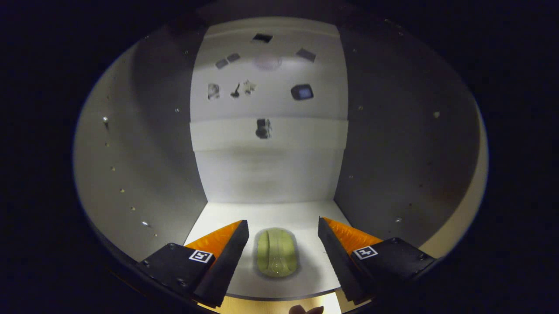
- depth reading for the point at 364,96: 208 millimeters
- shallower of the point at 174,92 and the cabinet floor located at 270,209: the point at 174,92
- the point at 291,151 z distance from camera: 300 millimeters
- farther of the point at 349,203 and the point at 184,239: the point at 349,203
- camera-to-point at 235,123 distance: 262 millimeters
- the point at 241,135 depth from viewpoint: 274 millimeters
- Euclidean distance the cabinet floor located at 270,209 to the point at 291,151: 167 millimeters
